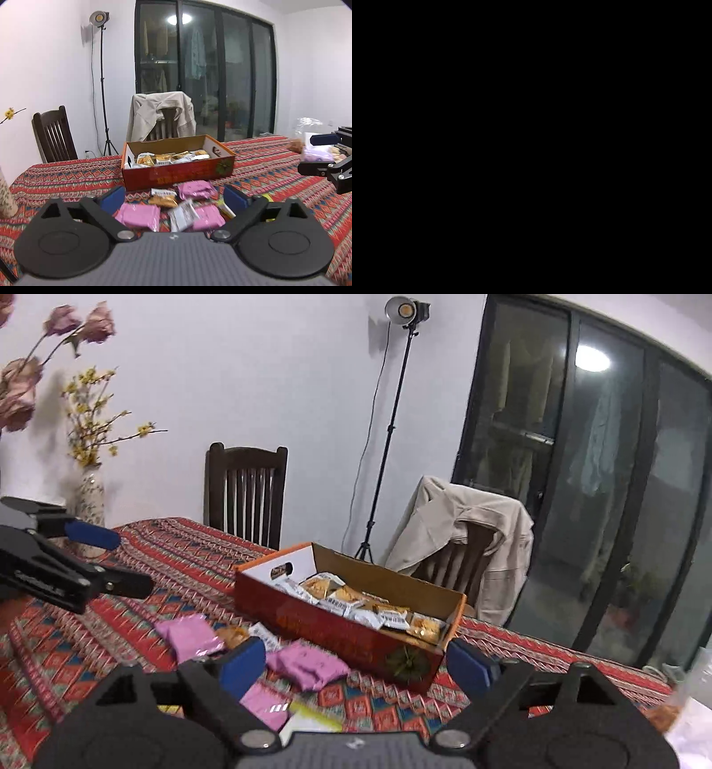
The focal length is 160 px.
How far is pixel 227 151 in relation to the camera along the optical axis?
503 mm

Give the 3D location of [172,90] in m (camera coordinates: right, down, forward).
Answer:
(-0.027, -0.735, 2.053)

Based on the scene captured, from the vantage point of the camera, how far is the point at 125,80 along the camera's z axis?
1.698 m

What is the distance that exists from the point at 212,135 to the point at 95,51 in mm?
1916

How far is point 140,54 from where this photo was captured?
1.788m

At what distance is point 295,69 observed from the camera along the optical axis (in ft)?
7.011

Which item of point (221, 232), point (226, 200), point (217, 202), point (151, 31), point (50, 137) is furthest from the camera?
point (151, 31)

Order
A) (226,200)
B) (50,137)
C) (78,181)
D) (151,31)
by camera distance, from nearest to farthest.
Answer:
(226,200) < (78,181) < (50,137) < (151,31)

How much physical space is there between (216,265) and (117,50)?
6.501 ft

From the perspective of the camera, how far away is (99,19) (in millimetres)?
1179

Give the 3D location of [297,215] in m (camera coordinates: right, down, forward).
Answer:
(0.072, 0.040, 0.070)

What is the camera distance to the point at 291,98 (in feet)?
7.695

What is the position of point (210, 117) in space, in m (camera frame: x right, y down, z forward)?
(0.513, -0.412, 2.288)

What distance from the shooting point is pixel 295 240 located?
0.045 meters

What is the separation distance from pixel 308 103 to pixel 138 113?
9.008ft

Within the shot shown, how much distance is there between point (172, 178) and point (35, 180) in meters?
0.514

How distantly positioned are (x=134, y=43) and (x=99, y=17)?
21.85 inches

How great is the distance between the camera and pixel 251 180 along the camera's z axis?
44.6 cm

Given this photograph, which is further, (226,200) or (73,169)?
(73,169)

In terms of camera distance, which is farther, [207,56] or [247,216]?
[207,56]

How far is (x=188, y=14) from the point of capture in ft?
5.553

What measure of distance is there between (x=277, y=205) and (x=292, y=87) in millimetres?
3225

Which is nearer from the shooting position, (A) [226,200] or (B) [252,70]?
(A) [226,200]
